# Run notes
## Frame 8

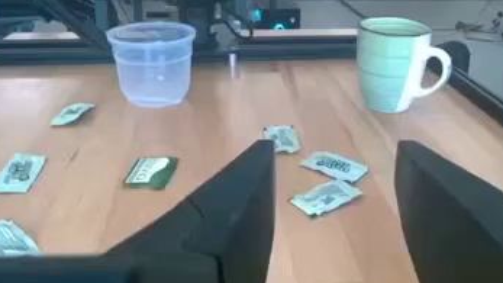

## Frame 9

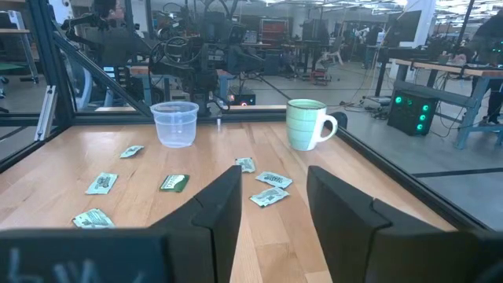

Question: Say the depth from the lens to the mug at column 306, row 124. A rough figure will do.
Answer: 56 cm

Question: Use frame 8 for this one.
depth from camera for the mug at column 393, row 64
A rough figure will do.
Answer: 54 cm

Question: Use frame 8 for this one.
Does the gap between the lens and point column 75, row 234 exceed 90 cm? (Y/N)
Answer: N

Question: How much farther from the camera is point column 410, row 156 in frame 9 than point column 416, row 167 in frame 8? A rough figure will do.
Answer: 267 cm

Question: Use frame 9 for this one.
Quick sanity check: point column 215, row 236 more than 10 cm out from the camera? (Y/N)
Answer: N

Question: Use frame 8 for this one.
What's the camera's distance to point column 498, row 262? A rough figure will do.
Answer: 6 cm

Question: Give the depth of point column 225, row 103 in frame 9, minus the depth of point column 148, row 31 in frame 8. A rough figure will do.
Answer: 17 cm

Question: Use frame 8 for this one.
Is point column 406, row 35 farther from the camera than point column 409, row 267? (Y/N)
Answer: Y

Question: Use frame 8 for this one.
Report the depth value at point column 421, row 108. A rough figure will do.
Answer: 59 cm

